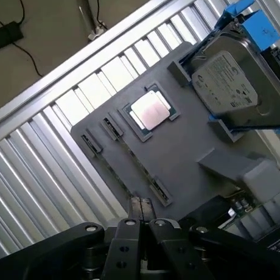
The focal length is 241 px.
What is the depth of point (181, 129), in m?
0.328
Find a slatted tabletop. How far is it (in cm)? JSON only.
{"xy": [17, 171], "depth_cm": 34.4}
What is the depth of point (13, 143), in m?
0.347
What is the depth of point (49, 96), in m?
0.340
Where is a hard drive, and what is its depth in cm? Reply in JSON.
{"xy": [230, 85], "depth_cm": 23.5}
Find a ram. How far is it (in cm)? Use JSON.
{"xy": [135, 161], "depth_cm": 32.9}
